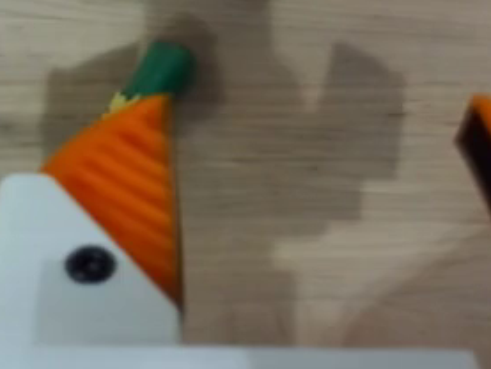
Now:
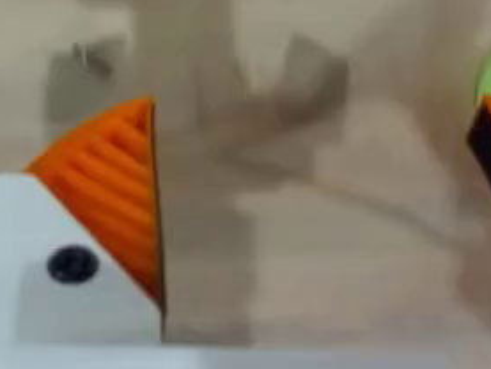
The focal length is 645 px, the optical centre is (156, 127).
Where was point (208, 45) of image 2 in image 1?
[253, 286]
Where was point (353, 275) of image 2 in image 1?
out of view
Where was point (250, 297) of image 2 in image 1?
out of view
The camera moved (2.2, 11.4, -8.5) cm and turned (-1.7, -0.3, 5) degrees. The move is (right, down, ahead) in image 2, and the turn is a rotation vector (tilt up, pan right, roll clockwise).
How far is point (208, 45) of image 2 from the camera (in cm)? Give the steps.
Match in image 1: (253, 286)
Lens distortion: small
Corrected for the turn = (253, 286) rotated by (1.7, 0.3, -5) degrees = (268, 257)
Parallax in y = 257 - 45 = 212 px
Pixels from centre = 257 - 127 = 130 px
Depth = (focal length * move down - pixels from centre * move ahead) / parallax = (645 * 11.4 - 130 * (-8.5)) / 212 = (7353 - (-1105)) / 212 = 8458 / 212 = 39.9 cm
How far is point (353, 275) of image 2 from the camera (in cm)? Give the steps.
Match in image 1: out of view, so can't triangulate
Estimated depth ~ 42.1 cm
